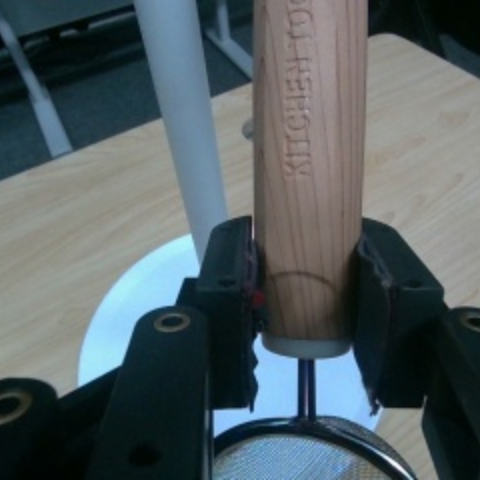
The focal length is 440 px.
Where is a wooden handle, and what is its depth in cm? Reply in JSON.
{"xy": [309, 31], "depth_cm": 8.7}
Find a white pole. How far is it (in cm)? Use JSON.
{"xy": [171, 25], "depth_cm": 14.5}
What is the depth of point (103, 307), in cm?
32.0
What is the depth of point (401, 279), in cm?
7.8
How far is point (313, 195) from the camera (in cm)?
9.2
